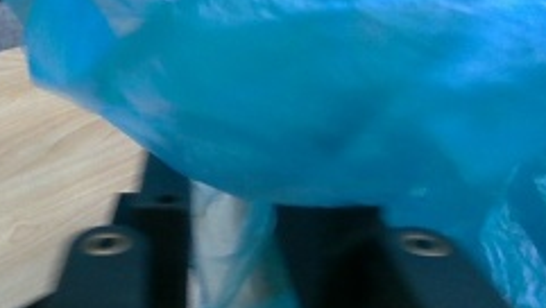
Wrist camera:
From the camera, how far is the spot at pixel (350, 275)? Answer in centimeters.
Around 8.1 centimeters
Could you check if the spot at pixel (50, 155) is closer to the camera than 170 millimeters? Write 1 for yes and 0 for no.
0
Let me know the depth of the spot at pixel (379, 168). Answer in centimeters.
Around 8.7 centimeters
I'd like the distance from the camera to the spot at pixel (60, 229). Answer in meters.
Around 0.313 meters
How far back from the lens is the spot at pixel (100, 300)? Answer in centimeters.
Around 5.7 centimeters
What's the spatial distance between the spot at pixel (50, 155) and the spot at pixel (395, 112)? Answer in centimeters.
Around 33.0 centimeters
